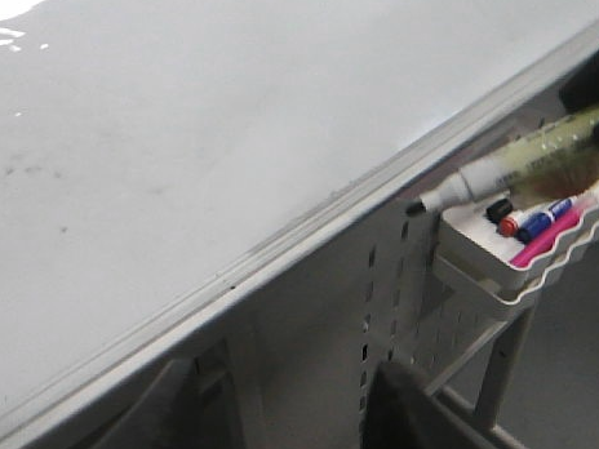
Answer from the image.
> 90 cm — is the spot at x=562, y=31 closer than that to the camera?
Yes.
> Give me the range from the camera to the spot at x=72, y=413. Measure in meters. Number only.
0.262
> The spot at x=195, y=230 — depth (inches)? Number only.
12.0
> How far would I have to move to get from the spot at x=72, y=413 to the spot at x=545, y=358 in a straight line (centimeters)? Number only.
125.7
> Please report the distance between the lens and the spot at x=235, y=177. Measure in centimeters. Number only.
31.9
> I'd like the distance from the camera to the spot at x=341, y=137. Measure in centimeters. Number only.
35.2
